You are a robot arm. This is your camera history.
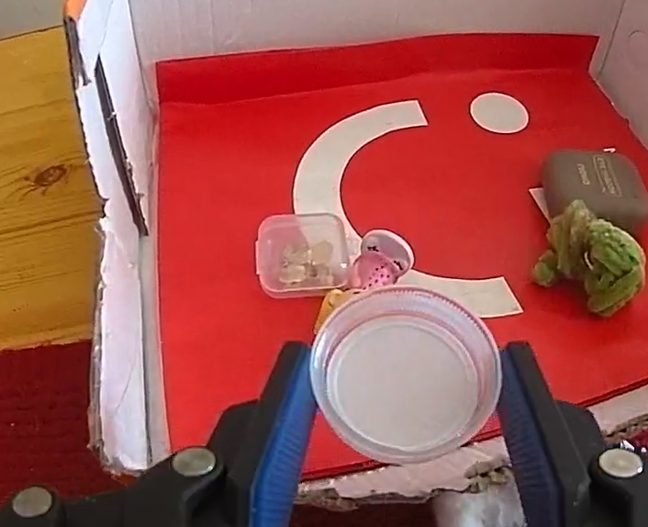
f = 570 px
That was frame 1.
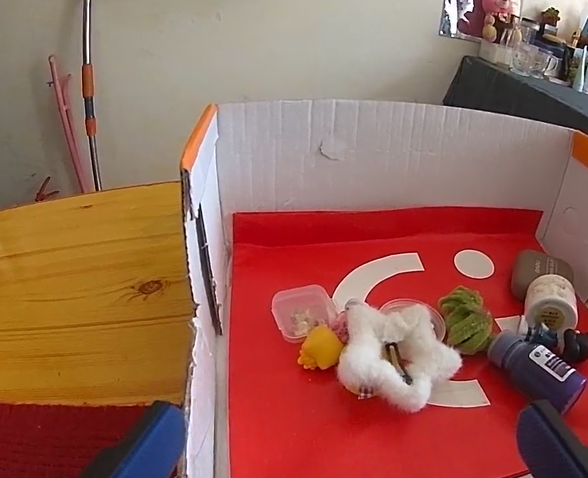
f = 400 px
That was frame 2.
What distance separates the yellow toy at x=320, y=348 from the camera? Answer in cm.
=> 20.1 centimetres
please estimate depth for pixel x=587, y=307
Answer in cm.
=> 23.9 centimetres
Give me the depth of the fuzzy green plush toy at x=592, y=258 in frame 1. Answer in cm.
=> 19.5 centimetres
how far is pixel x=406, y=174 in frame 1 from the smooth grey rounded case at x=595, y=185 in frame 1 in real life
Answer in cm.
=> 8.7 centimetres
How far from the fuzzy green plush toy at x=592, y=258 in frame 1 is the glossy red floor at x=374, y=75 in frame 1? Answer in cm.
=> 15.7 centimetres
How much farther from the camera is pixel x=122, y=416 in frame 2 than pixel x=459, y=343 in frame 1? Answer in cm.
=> 5.7 centimetres
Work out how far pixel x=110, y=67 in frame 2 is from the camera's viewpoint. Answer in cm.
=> 106.5 centimetres
